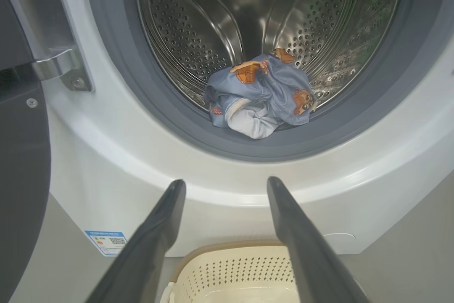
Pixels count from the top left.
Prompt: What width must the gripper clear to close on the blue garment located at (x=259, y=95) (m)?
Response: 0.10 metres

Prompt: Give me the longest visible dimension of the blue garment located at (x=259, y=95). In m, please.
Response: 0.15 metres

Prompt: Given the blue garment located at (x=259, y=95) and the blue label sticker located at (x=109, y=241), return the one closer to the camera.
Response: the blue garment

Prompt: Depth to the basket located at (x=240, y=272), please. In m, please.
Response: 0.40 metres

